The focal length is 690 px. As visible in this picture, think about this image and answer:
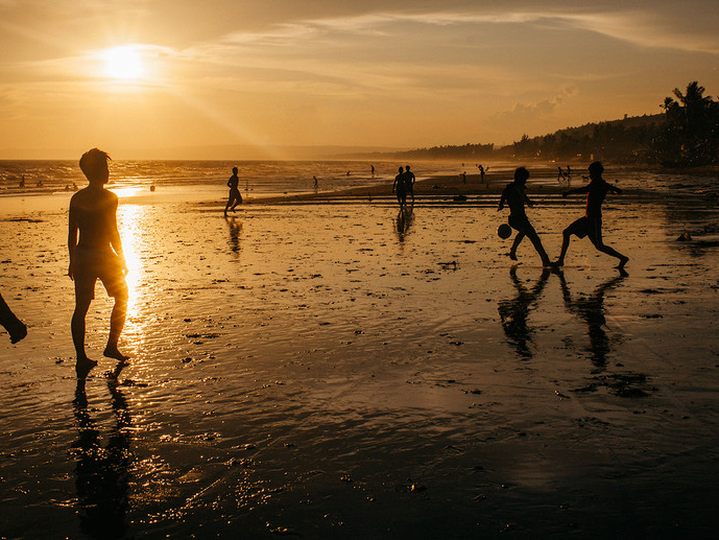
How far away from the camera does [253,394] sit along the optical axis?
628 centimetres

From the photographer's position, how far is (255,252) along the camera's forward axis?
56.4ft

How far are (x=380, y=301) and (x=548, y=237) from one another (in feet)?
32.8

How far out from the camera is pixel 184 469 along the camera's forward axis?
4.65 meters

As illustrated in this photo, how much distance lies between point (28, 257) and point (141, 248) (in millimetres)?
2824

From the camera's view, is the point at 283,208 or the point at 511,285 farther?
the point at 283,208

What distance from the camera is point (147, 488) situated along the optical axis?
14.4 ft

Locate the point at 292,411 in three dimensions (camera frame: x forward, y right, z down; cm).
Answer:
(581, -56, 118)

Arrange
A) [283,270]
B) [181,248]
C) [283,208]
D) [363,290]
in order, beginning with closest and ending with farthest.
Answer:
[363,290] < [283,270] < [181,248] < [283,208]

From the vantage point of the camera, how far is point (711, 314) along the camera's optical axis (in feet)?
29.4

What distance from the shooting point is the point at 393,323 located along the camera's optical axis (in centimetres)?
906

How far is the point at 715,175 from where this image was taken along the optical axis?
6214 centimetres

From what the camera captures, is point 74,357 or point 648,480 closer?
point 648,480

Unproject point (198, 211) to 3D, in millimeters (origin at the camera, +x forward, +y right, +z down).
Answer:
(34555, -7976, -2899)

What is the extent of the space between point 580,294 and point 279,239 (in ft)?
36.0

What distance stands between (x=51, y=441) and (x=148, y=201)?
142 ft

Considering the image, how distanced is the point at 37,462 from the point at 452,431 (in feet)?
9.74

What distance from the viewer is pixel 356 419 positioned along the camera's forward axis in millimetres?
5591

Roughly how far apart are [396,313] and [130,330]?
353cm

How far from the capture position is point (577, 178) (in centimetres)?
6484

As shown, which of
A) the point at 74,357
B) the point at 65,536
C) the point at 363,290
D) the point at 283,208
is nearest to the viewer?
the point at 65,536

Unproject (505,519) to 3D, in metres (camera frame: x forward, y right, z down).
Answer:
(3.87, 0.82, 1.39)

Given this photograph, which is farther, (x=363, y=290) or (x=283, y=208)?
(x=283, y=208)
